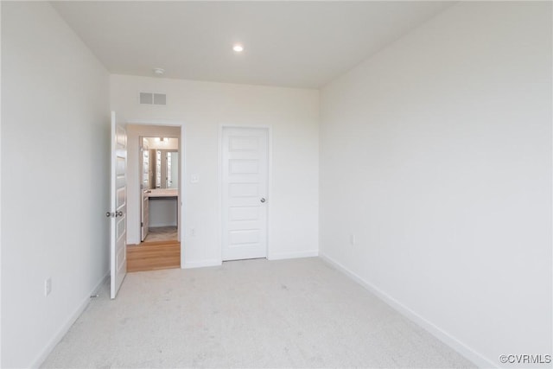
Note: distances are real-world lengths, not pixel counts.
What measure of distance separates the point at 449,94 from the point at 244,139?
2837mm

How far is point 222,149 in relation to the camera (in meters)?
4.33

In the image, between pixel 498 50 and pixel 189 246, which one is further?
pixel 189 246

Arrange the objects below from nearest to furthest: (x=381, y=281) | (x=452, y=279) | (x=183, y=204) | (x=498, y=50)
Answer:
(x=498, y=50) → (x=452, y=279) → (x=381, y=281) → (x=183, y=204)

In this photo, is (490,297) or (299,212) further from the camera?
(299,212)

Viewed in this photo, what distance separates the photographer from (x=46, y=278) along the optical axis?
2152 millimetres

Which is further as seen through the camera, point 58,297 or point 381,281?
point 381,281

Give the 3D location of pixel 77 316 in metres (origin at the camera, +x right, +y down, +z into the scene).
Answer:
(-1.81, 1.20, 2.66)

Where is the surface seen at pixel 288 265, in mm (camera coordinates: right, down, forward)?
(169, 1176, 4234)

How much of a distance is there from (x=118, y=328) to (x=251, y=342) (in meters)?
1.17

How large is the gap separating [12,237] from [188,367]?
139 centimetres

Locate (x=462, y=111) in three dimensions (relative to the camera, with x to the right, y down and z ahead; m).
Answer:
(1.39, -0.54, 2.18)

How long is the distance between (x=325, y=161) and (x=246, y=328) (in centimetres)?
269

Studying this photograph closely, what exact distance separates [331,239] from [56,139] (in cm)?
343

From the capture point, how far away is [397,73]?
288 centimetres

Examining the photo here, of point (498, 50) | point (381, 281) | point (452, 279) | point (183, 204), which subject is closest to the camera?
point (498, 50)

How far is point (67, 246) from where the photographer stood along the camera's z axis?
2.53m

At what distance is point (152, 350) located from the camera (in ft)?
7.24

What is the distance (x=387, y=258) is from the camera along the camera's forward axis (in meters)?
3.04

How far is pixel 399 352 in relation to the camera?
2.20 metres

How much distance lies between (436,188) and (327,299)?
1.58 m

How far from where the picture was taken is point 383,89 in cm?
309

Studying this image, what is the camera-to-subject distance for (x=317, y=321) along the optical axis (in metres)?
2.65
